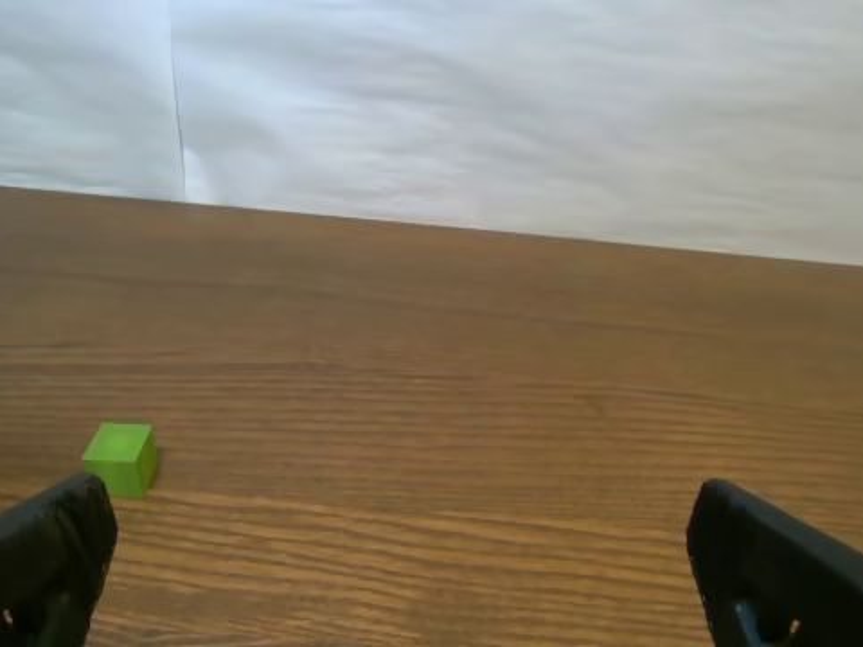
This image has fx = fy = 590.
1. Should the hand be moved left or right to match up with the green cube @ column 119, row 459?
left
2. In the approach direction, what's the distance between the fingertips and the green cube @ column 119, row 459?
0.154m
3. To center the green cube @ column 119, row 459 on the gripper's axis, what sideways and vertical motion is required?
0.144m to the left and 0.124m down
